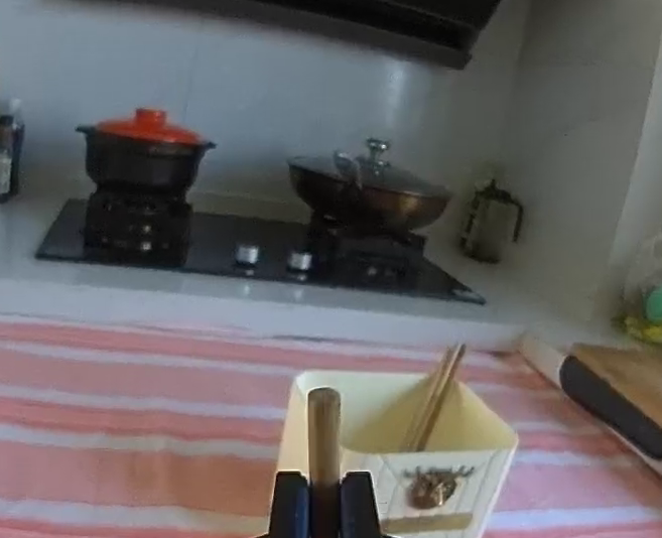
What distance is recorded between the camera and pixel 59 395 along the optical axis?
60.4 cm

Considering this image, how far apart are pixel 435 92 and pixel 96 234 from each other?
2.883ft

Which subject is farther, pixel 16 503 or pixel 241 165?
pixel 241 165

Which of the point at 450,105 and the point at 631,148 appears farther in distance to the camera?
the point at 450,105

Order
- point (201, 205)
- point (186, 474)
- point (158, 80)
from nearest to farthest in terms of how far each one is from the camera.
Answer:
point (186, 474)
point (158, 80)
point (201, 205)

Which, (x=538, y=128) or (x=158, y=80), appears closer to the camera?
(x=158, y=80)

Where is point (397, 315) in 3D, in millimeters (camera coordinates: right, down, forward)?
(100, 70, 933)

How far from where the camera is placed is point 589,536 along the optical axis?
54.6 cm

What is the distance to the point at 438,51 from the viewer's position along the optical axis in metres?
1.34

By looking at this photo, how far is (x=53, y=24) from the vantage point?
3.818ft

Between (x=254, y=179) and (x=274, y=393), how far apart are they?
2.523 ft

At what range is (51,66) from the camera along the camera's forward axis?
3.892ft

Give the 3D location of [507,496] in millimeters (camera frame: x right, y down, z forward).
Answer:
(182, 229, 589)

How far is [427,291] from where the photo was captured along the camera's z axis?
1.08 meters

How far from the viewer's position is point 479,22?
1.29 meters

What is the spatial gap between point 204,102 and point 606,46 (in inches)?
34.44

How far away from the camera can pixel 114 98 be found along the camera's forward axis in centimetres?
125.2

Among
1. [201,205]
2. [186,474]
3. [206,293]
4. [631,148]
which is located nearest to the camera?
[186,474]

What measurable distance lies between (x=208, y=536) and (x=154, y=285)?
45.2 centimetres

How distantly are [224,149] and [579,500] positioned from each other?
1.04 meters

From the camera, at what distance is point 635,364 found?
86.6 cm

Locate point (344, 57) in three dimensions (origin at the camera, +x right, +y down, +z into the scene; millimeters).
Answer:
(31, -484, 1372)

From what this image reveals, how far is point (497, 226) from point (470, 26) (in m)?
0.47
